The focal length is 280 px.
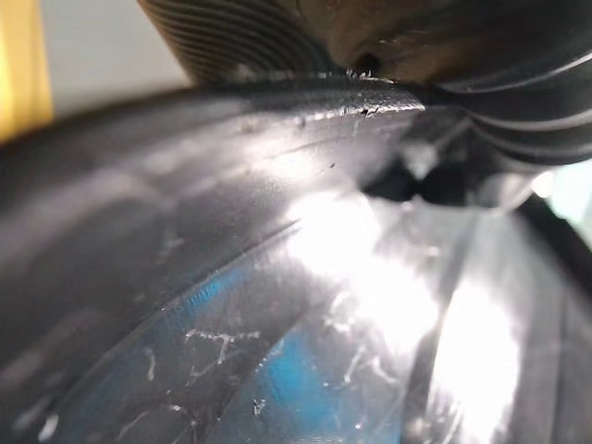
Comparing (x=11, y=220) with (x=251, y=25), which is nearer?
(x=11, y=220)

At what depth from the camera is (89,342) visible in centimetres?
6.2

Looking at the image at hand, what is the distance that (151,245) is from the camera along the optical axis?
2.54 inches

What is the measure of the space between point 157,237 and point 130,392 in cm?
3.5

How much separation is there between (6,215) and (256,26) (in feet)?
0.253

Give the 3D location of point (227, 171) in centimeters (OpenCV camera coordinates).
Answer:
(-1.9, -1.4, 6.7)

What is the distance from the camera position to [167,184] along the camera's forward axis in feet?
0.205

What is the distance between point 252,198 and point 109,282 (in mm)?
38

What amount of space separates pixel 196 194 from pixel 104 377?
45mm

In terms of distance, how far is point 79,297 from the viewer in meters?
0.091

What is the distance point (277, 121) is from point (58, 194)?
7.7cm

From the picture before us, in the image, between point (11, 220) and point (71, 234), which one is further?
point (71, 234)

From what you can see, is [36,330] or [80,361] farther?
[36,330]

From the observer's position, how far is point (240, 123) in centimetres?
6.2

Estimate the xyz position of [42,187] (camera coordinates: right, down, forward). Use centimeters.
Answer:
(-8.0, -1.3, 8.6)

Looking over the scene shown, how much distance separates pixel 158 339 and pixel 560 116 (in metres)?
0.100

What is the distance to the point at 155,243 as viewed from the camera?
6.5 cm

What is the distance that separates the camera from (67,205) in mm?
90

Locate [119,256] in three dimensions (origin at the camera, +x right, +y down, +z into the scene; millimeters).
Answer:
(-52, 7, 80)

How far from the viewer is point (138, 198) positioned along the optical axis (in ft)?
0.200

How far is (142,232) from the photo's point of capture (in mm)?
63
